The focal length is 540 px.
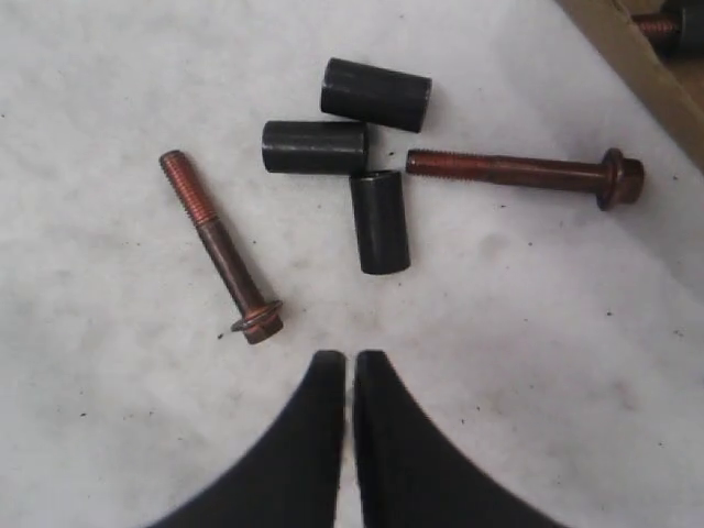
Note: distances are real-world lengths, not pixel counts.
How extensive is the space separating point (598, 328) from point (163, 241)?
0.544ft

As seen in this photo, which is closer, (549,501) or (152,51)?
(152,51)

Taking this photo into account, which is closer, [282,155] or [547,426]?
[282,155]

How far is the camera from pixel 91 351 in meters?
0.218

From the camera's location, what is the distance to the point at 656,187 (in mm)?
187

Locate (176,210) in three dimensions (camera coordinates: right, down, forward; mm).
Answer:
(-65, -11, 202)

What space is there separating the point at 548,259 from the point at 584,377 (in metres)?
0.049

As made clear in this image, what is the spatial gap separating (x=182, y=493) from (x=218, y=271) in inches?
4.09

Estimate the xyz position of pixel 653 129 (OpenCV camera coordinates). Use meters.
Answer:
(0.101, -0.037, 0.181)

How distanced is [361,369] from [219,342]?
0.123 metres

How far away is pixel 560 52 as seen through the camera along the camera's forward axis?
7.07 inches

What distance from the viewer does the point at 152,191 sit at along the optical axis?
201 millimetres

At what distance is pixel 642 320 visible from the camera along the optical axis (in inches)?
7.78

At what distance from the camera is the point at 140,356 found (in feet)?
0.712

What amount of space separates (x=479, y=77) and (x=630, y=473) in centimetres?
16.3

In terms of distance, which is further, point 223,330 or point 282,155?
point 223,330

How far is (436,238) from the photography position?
7.74 inches

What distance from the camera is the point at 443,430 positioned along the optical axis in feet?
0.702

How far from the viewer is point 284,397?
21.6 centimetres

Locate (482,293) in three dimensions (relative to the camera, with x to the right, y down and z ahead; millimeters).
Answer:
(49, 20, 200)

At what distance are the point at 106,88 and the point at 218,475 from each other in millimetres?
160
